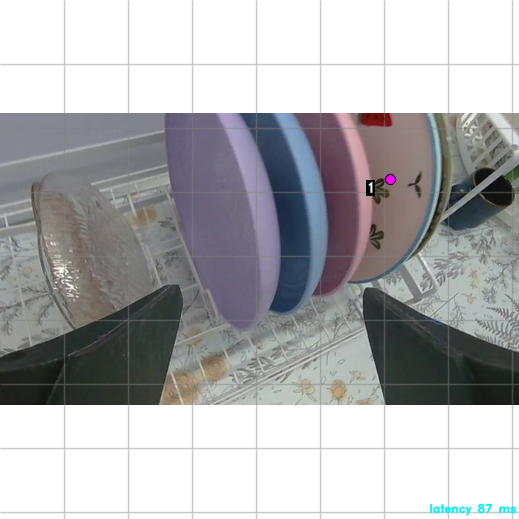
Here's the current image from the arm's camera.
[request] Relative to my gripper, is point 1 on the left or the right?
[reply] Right
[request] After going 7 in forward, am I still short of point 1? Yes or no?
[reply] No
